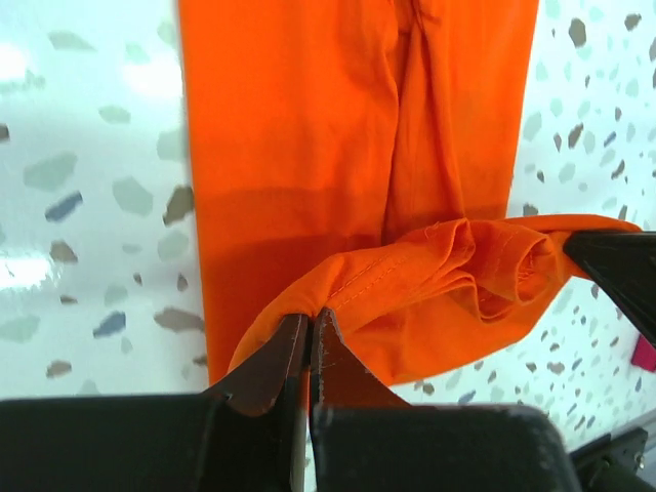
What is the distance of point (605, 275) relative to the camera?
18.5 cm

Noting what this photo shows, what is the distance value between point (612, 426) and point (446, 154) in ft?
1.47

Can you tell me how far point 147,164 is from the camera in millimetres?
176

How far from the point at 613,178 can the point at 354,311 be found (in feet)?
1.00

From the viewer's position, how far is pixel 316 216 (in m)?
0.21

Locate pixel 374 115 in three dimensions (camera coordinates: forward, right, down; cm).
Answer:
(21.1, 2.1, -7.1)

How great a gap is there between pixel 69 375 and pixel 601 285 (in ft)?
0.83

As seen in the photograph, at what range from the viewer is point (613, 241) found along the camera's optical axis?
18.1 centimetres

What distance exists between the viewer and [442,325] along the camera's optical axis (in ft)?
0.70

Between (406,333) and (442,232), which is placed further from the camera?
(406,333)

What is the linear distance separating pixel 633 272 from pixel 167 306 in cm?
21.8

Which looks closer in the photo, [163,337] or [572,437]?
[163,337]

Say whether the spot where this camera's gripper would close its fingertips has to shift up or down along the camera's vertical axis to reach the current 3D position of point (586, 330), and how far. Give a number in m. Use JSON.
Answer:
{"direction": "down", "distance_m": 0.055}

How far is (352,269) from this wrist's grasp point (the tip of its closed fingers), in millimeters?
25

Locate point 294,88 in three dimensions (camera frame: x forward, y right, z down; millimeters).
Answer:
(190, -19, -77)

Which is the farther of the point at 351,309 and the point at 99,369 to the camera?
the point at 99,369

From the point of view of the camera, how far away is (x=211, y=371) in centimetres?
21.3

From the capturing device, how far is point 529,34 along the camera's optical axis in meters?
0.25

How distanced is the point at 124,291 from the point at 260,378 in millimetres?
132

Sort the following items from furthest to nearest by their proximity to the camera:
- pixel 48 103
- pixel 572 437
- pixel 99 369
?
pixel 572 437
pixel 99 369
pixel 48 103

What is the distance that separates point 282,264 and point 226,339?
4.9cm

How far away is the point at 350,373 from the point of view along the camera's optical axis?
0.283ft

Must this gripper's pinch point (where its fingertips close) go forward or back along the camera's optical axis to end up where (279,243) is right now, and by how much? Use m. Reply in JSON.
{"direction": "forward", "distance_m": 0.058}

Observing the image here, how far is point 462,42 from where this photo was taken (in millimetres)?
221

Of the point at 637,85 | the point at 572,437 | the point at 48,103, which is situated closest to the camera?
the point at 48,103

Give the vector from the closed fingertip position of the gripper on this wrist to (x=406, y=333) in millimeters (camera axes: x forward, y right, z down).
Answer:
(56, 45, 19)

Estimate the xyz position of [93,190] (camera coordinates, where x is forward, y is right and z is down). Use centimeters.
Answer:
(16.9, -10.3, -2.5)
